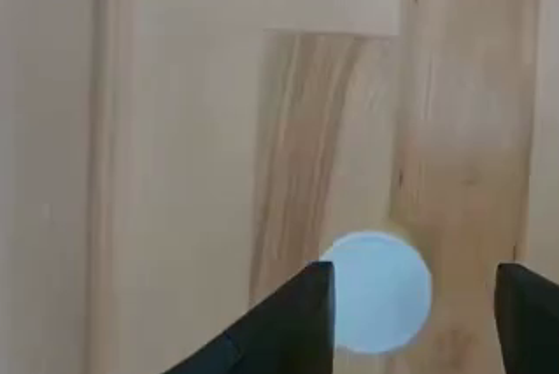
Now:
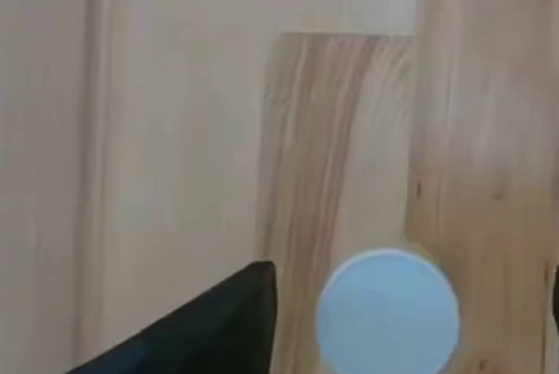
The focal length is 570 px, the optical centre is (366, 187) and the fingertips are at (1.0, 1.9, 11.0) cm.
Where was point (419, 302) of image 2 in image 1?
[397, 280]
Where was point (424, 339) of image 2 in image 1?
[399, 314]
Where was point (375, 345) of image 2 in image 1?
[359, 315]
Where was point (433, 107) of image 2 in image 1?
[415, 103]
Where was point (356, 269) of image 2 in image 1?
[342, 249]
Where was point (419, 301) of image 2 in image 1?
[396, 279]
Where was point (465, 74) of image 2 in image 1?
[444, 72]
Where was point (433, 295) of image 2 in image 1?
[409, 274]
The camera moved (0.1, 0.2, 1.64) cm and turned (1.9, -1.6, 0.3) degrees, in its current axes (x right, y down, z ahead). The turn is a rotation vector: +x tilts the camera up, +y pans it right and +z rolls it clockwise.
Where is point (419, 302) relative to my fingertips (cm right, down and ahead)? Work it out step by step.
In image 1: (397, 280)
Lens distortion: small
Without the rotation = (397, 280) rotated by (-1.9, 1.6, -0.3) degrees = (414, 300)
Parallax in x = 414 - 419 = -5 px, too small to triangulate
Depth ≈ 10.3 cm
Right of the camera = (x - centre x) * depth / focal length = (419 - 366) * 10.3 / 570 = 1.0 cm
Down from the camera = (y - centre y) * depth / focal length = (302 - 187) * 10.3 / 570 = 2.1 cm
Offset = (right, down, depth) - fingertips = (1.0, 2.1, 10.3) - (1.0, 1.9, 11.0) = (0.0, 0.2, -0.7) cm
Between the fingers? yes
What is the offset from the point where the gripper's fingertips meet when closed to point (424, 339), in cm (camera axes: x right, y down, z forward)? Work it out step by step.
In image 1: (399, 314)
Lens distortion: small
Without the rotation = (399, 314) rotated by (-1.9, 1.6, -0.3) degrees = (416, 334)
Parallax in x = 416 - 424 = -8 px, too small to triangulate
Depth ≈ 10.3 cm
Right of the camera = (x - centre x) * depth / focal length = (424 - 366) * 10.3 / 570 = 1.0 cm
Down from the camera = (y - centre y) * depth / focal length = (339 - 187) * 10.3 / 570 = 2.7 cm
Offset = (right, down, depth) - fingertips = (1.0, 2.7, 10.3) - (1.0, 1.9, 11.0) = (0.0, 0.8, -0.7) cm
Between the fingers? yes
